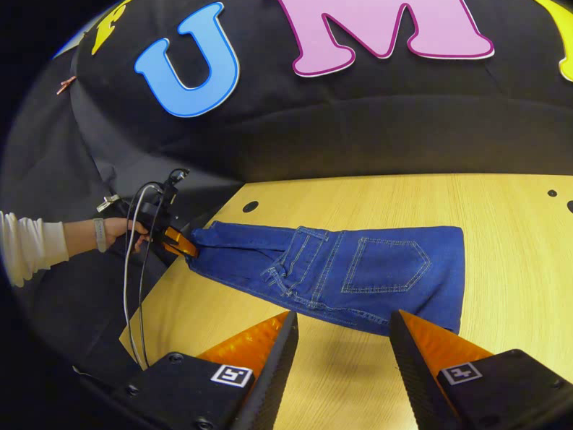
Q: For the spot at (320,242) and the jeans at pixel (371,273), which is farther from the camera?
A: The spot at (320,242).
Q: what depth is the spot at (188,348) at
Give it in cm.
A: Roughly 37.5 centimeters.
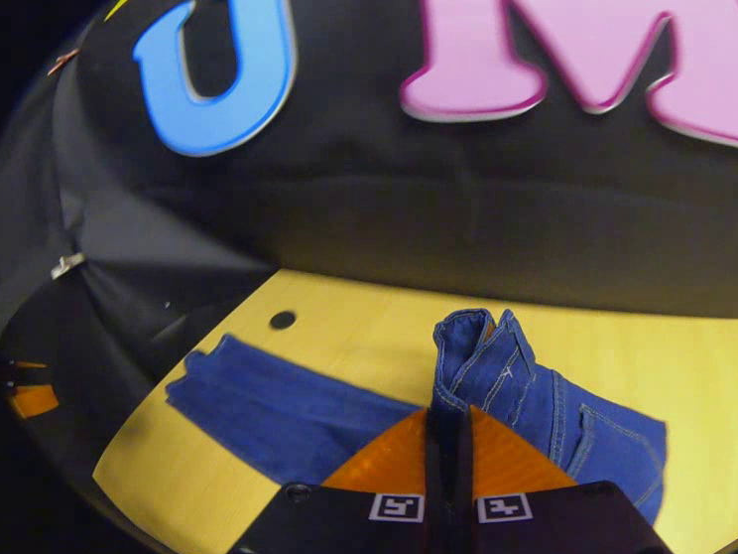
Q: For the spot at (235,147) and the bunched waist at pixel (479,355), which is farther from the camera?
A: The spot at (235,147).
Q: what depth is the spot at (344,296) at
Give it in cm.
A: Roughly 59.5 centimeters.
